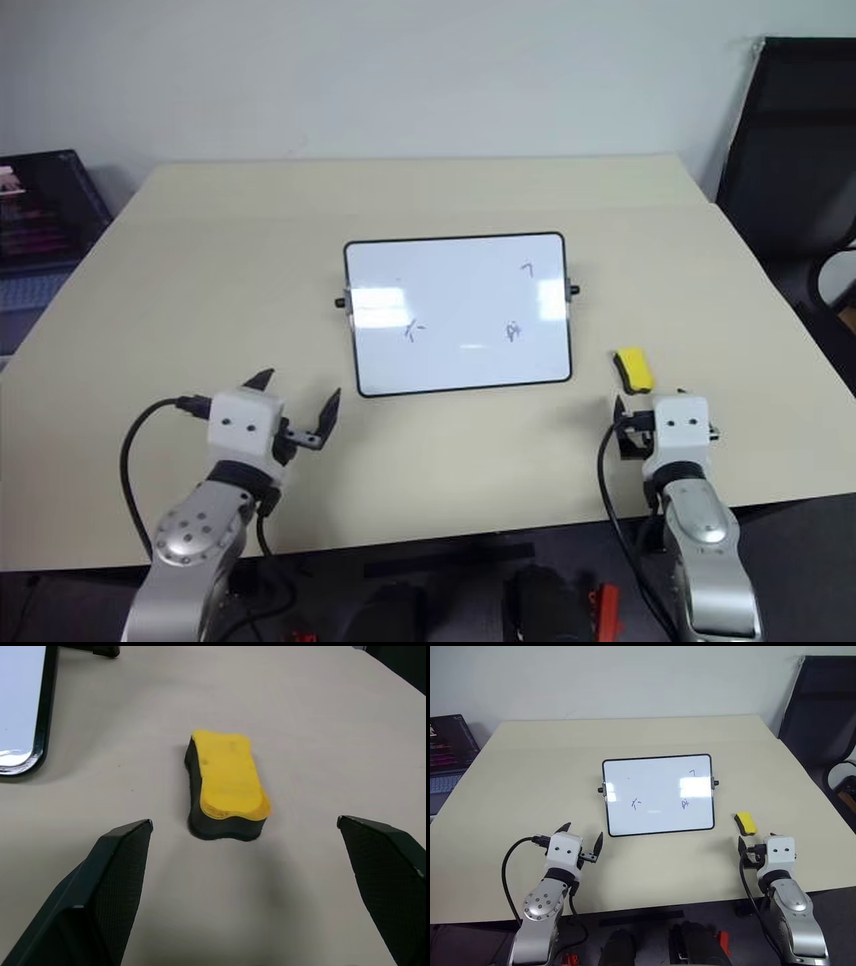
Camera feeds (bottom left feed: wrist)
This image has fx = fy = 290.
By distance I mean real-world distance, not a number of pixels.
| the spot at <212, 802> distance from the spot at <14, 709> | 0.106m |
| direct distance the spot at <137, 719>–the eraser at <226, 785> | 0.095m |
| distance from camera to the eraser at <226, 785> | 0.135m |
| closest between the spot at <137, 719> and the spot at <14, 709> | the spot at <14, 709> |
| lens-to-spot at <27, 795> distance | 0.133m |
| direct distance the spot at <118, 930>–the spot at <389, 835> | 0.075m |
